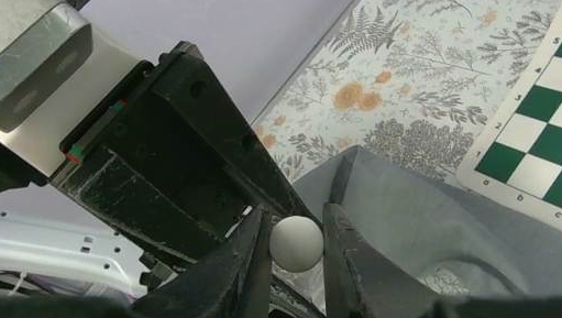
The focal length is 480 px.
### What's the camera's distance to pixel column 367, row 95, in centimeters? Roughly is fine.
Approximately 63 centimeters

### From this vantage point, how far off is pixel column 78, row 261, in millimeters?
Approximately 466 millimeters

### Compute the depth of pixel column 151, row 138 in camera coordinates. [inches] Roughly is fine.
Approximately 8 inches

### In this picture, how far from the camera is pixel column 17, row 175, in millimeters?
Approximately 281 millimeters

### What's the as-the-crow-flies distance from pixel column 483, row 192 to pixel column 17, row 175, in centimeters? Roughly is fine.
Approximately 40 centimeters

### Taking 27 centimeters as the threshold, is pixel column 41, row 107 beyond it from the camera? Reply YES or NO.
NO

